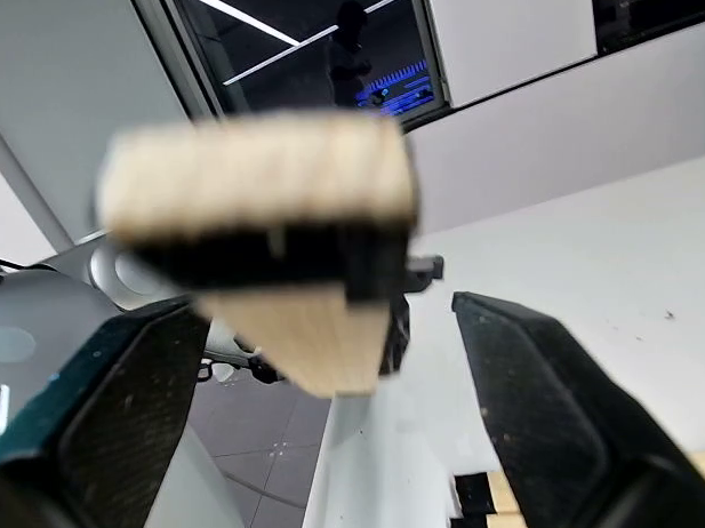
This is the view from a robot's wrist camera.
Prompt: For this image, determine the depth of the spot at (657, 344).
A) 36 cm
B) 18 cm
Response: A

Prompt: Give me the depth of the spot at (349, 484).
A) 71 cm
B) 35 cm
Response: B

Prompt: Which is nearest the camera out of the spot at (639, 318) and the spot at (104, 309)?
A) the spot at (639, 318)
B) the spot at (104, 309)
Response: B

